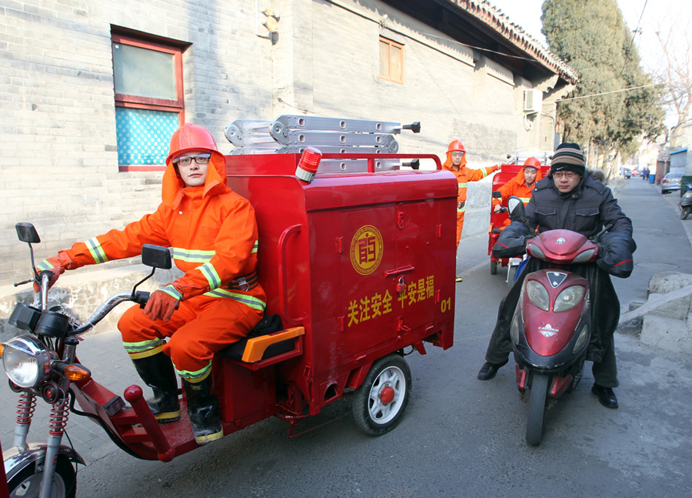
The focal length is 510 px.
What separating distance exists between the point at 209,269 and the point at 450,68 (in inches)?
510

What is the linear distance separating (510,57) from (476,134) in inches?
144

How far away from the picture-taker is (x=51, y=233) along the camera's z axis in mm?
5879

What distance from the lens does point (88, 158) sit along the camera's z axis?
20.1ft

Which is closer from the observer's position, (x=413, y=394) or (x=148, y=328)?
(x=148, y=328)

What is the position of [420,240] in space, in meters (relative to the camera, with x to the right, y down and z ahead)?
(0.54, -0.06, 3.74)

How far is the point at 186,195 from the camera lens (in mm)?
3100

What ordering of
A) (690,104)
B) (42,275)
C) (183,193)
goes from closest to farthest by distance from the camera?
(42,275) → (183,193) → (690,104)

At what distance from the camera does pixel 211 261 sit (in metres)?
2.76

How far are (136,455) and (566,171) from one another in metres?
3.41

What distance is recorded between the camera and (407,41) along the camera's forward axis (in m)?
12.2

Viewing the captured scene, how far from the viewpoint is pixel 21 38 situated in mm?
5461

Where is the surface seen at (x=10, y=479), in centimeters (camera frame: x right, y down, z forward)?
(-141, 97, 217)

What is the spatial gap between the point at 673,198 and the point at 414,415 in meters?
31.6

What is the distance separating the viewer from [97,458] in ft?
11.3

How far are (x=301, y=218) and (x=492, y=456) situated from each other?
6.50 ft

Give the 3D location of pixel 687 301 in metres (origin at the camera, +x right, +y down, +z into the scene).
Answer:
(3.35, 0.51, 5.05)

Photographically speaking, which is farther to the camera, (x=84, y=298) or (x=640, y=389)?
(x=84, y=298)

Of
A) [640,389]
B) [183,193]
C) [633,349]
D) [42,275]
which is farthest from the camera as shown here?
[633,349]

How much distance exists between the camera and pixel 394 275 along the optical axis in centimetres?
352

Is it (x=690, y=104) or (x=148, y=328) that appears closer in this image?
(x=148, y=328)

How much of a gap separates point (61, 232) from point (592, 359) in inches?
223

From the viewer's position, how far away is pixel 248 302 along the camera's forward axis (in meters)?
2.99
